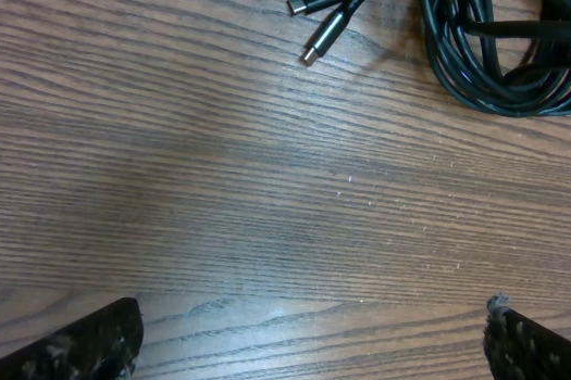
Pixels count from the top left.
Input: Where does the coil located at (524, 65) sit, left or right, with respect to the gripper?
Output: right
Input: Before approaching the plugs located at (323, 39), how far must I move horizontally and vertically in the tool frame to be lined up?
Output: right: 3 mm and up: 65 mm
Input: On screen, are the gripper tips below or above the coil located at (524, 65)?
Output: below
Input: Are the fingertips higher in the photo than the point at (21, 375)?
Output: yes
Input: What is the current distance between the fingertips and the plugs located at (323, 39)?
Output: 137 mm
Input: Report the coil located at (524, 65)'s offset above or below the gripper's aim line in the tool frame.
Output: up: 52 mm
